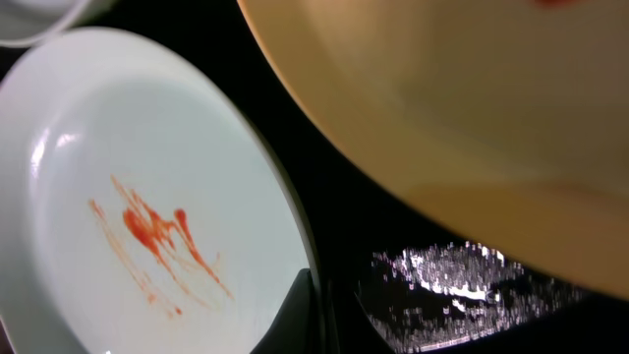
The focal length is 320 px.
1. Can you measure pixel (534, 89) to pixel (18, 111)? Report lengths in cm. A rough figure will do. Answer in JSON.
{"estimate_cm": 19}
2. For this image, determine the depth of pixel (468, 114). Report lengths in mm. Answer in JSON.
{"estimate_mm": 83}
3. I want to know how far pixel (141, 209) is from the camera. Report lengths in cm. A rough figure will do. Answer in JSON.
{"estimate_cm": 12}
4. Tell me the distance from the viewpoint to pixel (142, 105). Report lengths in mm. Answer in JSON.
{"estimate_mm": 115}
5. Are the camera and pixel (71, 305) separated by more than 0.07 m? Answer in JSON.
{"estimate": true}
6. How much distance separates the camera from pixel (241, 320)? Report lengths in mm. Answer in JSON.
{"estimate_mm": 110}
